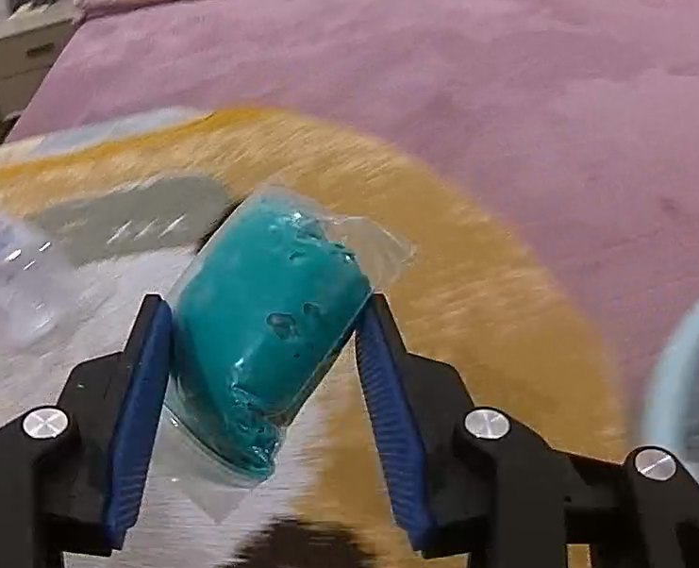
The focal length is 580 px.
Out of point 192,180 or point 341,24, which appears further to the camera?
point 341,24

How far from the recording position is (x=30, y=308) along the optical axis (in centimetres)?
26.0

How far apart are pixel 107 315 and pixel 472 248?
186 millimetres

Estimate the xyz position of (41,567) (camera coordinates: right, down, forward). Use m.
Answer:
(-0.032, 0.034, 0.054)

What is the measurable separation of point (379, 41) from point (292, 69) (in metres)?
0.184

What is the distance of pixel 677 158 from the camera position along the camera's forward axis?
659mm

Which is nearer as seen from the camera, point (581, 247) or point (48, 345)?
point (48, 345)

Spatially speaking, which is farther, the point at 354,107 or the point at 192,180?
the point at 354,107

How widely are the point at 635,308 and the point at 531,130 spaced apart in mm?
324

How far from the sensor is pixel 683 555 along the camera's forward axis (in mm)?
61

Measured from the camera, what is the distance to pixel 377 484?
20.8 cm

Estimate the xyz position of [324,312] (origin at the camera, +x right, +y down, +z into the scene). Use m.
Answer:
(-0.005, 0.006, 0.116)

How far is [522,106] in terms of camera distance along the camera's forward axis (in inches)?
30.69

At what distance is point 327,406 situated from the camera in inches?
9.22

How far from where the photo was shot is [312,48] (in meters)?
1.002

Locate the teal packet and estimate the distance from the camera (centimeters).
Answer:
(265, 316), 11.1 centimeters

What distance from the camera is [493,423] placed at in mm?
84

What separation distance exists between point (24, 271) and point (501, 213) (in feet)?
1.610
